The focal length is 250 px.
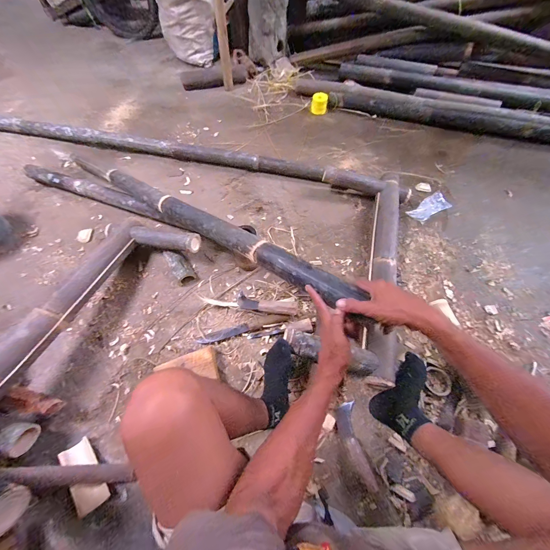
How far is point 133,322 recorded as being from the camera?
2.770 ft

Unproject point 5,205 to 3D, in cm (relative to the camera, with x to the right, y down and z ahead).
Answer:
(-119.4, -30.7, 110.2)

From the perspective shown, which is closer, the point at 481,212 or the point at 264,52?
the point at 481,212

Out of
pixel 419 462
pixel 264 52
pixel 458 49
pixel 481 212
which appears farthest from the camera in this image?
pixel 264 52

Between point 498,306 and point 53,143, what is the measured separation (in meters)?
2.051

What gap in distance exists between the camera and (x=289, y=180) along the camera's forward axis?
109.8 cm

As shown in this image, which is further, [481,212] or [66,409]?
[481,212]

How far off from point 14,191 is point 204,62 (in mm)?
1372

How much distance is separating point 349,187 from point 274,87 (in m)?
0.984

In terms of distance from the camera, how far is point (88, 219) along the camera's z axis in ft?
3.489

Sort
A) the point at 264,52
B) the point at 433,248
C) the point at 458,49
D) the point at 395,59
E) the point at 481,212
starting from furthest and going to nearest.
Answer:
the point at 264,52 → the point at 395,59 → the point at 458,49 → the point at 481,212 → the point at 433,248

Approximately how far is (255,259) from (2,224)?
1096 mm

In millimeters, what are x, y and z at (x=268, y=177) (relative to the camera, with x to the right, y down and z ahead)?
(-28, -439, 1119)

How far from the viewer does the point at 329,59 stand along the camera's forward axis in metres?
1.534

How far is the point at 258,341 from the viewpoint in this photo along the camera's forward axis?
31.61 inches

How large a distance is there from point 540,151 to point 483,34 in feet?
1.959

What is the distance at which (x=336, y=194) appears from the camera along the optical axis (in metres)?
1.078

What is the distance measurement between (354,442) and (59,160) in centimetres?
172.4

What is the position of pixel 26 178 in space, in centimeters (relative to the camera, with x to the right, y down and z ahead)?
(-117.2, -45.2, 117.3)

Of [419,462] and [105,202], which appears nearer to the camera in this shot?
[419,462]

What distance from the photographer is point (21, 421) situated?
2.015ft

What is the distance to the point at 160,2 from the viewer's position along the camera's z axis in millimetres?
1393

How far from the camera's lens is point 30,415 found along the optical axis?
627 millimetres
